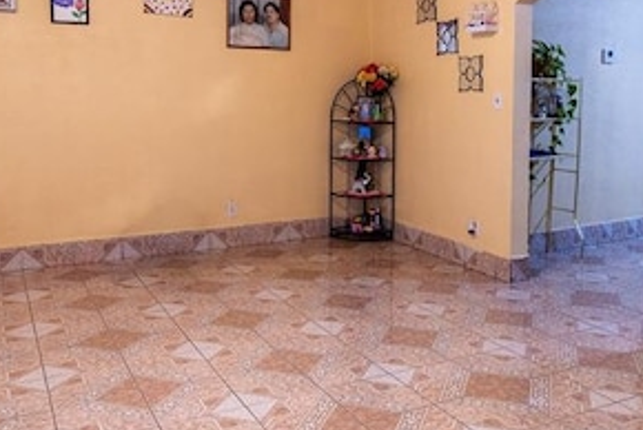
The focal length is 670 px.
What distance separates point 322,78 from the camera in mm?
6091

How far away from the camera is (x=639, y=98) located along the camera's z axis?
6035 mm

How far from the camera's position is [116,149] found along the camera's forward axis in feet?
17.8

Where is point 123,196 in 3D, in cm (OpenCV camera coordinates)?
(-158, -17, 549)

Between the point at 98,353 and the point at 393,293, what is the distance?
1915 mm

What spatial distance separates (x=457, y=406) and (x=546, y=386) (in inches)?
19.0

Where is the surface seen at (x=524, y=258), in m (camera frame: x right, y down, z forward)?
(1.50, 0.31, 4.88)

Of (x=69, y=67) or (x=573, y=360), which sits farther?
(x=69, y=67)

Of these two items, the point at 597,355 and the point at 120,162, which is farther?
the point at 120,162

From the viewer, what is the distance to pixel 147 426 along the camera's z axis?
2.83m

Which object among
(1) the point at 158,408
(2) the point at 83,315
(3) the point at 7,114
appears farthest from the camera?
(3) the point at 7,114

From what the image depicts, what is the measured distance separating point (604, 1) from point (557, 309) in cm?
311

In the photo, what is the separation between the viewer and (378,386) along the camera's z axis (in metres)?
3.15

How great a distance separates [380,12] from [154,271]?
3.07m

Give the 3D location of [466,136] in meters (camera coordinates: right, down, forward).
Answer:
(1.14, -0.62, 5.12)

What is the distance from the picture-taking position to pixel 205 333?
3.87 m

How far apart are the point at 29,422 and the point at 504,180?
3.32m

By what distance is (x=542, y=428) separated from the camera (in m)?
2.73

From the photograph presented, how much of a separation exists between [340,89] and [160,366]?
3.49 meters

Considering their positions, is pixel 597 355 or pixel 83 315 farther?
pixel 83 315

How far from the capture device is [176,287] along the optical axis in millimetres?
4763

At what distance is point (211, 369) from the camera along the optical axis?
11.1 feet

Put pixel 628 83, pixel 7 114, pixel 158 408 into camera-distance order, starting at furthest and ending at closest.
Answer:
pixel 628 83
pixel 7 114
pixel 158 408
